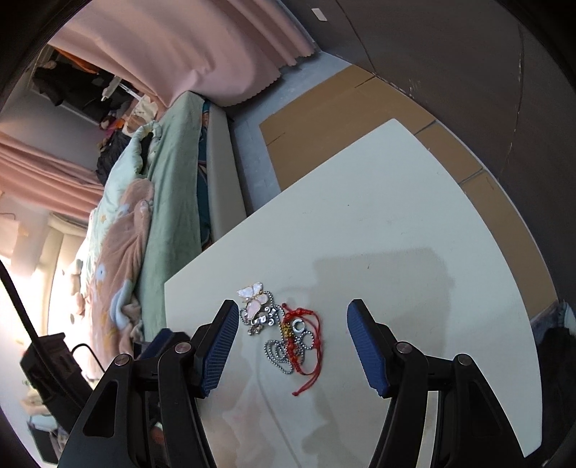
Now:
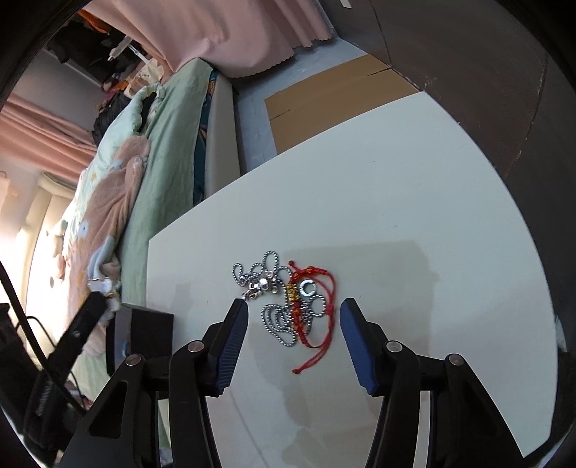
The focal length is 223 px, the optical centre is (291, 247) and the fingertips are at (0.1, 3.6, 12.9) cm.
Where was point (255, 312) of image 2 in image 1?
[259, 346]
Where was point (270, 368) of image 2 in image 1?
[274, 392]
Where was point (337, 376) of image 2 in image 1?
[328, 397]
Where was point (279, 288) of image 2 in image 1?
[277, 323]
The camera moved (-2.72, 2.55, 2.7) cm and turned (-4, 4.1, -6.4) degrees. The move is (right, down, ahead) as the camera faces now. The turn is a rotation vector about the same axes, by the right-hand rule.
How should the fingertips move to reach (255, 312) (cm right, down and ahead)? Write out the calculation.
Same point in image 1: (259, 346)
Lens distortion: too large to triangulate
Estimated depth ≈ 18.7 cm
Right of the camera ≈ -3.1 cm
Down from the camera ≈ 5.7 cm
From the fingertips = (right, down, depth) - fingertips = (-3.1, 5.7, 18.7) - (0.1, 3.6, 12.9) = (-3.2, 2.1, 5.8) cm
Between the fingers? no
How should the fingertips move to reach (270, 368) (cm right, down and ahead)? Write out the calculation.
Same point in image 1: (274, 392)
Lens distortion: too large to triangulate
Estimated depth ≈ 16.6 cm
Right of the camera ≈ -1.8 cm
Down from the camera ≈ 10.1 cm
From the fingertips = (right, down, depth) - fingertips = (-1.8, 10.1, 16.6) - (0.1, 3.6, 12.9) = (-1.9, 6.5, 3.7) cm
Between the fingers? no
